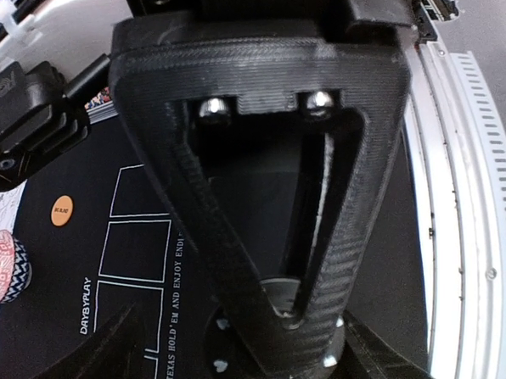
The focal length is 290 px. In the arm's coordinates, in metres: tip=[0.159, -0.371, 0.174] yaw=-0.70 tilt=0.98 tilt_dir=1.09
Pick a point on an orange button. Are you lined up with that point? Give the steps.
Orange button: pixel (63, 207)
Where the gripper would land if lowered straight down: (232, 318)
Offset right in the picture ≈ -0.324 m
Offset up in the picture ≈ 0.141 m
Picture right, in the arm's axes = (cos(yaw), sin(yaw)) = (cos(-0.70), sin(-0.70)) = (0.765, -0.644)
Picture up, in the arm's axes = (-sin(yaw), cos(yaw)) = (0.644, 0.765)
Move = offset right × picture right + offset up × picture up = -0.324 × (0.765, -0.644) + 0.141 × (0.644, 0.765) = (-0.157, 0.317) m
Target = tip + move = (0.159, -0.371) + (-0.157, 0.317) = (0.002, -0.054) m
Distance to move = √((-0.157)² + 0.317²) = 0.354 m
Lined up (within 0.02 m)? 0.354 ≥ 0.02, so no
